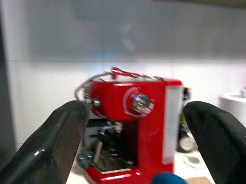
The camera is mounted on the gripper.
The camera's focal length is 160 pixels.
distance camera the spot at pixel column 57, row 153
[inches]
2.4 inches

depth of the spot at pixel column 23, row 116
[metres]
0.492 metres

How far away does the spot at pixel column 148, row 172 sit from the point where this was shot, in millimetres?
407 millimetres

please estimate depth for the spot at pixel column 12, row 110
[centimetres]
47.9 centimetres

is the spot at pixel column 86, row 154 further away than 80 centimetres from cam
no

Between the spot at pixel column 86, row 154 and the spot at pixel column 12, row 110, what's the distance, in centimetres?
27.4 centimetres

